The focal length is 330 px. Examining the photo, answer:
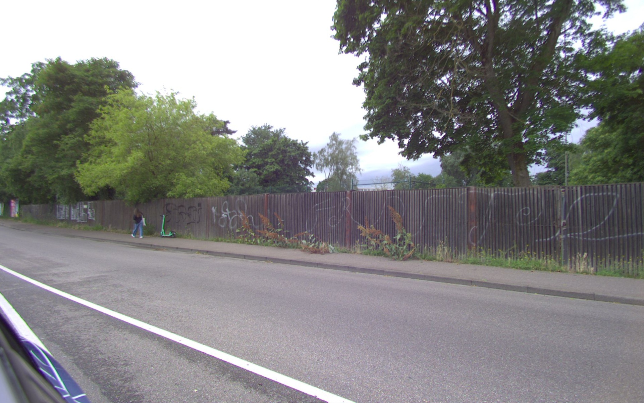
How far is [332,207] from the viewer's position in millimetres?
11979

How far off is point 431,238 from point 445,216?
74 centimetres

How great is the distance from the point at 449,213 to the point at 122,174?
556 inches

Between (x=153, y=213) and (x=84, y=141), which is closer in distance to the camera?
(x=153, y=213)

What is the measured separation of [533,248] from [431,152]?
385 inches

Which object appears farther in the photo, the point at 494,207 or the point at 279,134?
the point at 279,134

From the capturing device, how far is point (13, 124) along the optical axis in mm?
29588

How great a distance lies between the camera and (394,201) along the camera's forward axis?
417 inches

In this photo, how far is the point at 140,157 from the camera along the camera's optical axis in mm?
15484

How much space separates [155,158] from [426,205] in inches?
605

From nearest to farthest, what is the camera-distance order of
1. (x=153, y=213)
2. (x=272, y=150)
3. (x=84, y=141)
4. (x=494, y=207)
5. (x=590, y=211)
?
(x=590, y=211) → (x=494, y=207) → (x=153, y=213) → (x=84, y=141) → (x=272, y=150)

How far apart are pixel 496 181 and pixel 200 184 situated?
18338 mm

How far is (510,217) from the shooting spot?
8.68m

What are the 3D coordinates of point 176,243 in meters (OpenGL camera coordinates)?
(-6.35, -1.90, -15.19)

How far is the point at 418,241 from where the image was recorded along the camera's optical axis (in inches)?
400

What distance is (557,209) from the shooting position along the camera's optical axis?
8032mm

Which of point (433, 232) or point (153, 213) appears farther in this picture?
point (153, 213)

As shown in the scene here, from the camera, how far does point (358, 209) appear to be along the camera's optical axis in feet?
37.2

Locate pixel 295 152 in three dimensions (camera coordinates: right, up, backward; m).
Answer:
(-4.43, 9.68, -69.87)

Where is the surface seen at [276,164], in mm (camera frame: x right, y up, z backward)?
(-7900, 6992, -66112)

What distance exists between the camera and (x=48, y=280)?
7.13m

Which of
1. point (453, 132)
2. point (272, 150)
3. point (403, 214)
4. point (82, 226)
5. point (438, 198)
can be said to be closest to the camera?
point (438, 198)

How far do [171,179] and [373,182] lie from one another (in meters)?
10.7
